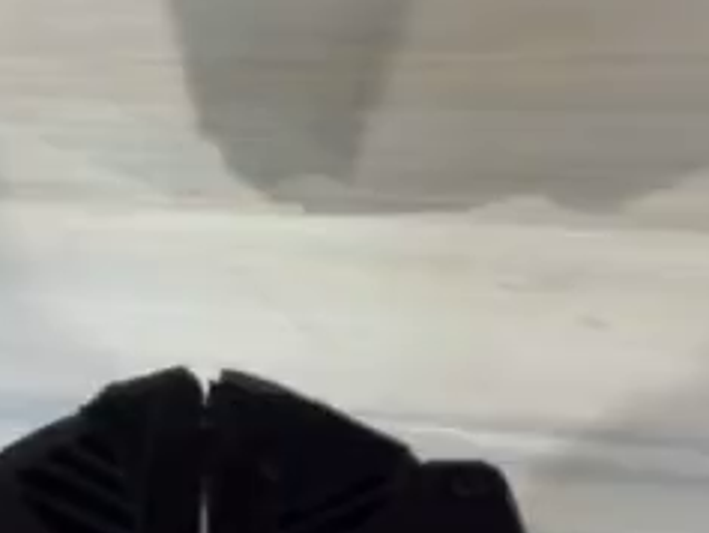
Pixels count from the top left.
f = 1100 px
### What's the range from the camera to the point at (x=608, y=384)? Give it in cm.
27.0 centimetres.

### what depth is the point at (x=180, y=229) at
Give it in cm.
24.4 centimetres.

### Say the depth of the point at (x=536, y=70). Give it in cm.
19.3 centimetres.

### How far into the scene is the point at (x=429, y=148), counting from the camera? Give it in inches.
8.3 inches.

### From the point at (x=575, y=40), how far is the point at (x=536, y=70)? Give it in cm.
0.9 centimetres.

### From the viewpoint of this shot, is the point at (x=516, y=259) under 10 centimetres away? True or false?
False.

